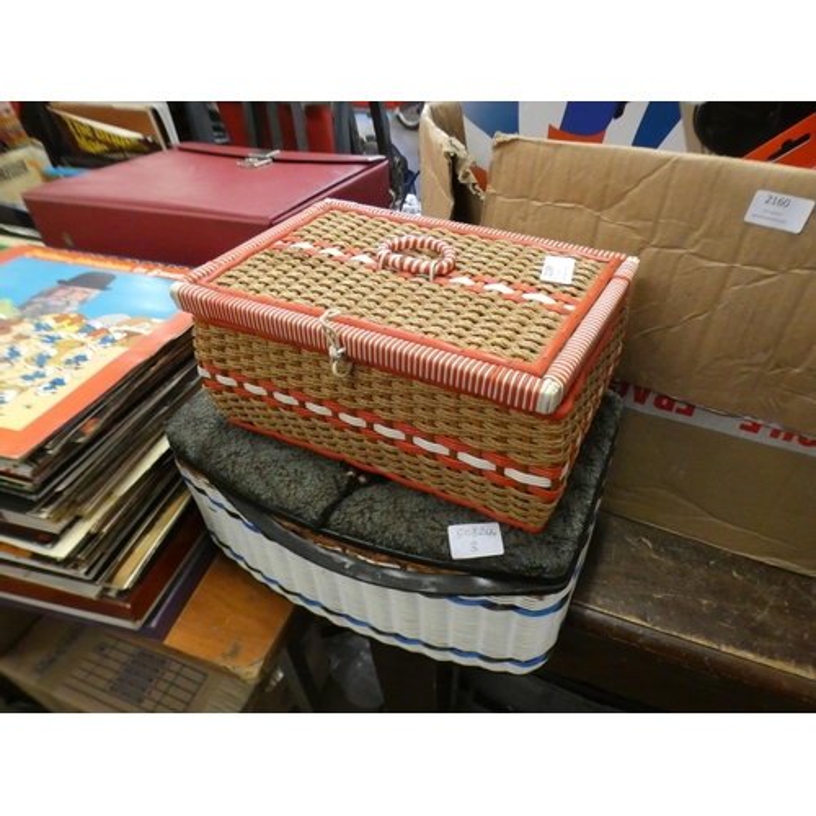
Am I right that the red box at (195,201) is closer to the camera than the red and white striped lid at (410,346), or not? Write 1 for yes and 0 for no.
0
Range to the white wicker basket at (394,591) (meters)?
0.518 meters
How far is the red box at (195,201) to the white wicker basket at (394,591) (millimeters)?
402 millimeters
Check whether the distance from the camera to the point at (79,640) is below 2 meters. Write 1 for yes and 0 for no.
1
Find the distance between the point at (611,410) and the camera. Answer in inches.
23.0 inches
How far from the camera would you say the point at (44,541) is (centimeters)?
51.0 centimeters
